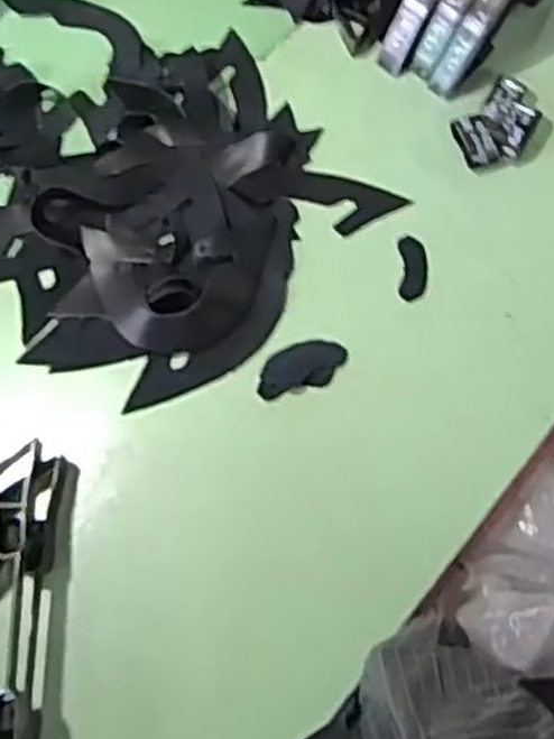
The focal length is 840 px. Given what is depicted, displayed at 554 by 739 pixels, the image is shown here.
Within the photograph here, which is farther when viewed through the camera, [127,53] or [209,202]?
[127,53]

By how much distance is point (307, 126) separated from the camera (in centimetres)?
95.3

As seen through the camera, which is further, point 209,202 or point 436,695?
point 209,202

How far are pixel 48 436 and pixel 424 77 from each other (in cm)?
56.7

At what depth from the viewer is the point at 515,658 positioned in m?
0.767

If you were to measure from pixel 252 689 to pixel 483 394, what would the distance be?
32.2 cm

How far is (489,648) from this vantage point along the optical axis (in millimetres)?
784

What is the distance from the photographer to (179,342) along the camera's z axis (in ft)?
2.841

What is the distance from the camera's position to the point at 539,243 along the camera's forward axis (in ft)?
2.930

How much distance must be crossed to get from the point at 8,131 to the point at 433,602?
67.6 cm

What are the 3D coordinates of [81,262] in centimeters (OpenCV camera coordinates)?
(-20.4, -11.8, 90.8)

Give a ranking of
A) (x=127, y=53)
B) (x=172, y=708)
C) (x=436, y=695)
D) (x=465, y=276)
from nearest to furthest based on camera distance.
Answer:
1. (x=436, y=695)
2. (x=172, y=708)
3. (x=465, y=276)
4. (x=127, y=53)

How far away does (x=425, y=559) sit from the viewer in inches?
31.61

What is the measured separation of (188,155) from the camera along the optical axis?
936mm

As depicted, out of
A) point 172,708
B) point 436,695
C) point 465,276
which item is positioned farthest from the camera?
point 465,276

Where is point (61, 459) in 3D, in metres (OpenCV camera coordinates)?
(-0.194, 0.072, 0.837)

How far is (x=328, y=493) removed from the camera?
82.7 centimetres

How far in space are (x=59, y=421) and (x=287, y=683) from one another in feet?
1.019

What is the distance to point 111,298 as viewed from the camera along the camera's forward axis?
35.06 inches

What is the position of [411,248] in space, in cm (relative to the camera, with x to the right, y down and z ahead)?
(14.4, -13.2, 89.4)

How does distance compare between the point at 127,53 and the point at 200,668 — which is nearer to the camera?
the point at 200,668

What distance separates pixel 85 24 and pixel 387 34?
1.262 feet

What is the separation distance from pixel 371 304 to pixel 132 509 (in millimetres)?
296
